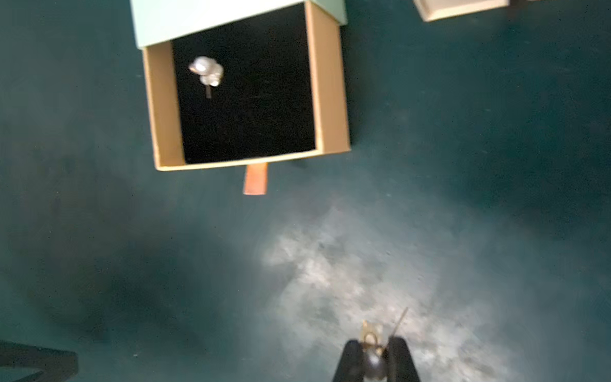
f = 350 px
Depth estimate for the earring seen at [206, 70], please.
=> about 17.1 cm
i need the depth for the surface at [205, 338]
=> about 22.7 cm
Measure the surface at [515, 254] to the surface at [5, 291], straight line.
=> about 35.7 cm
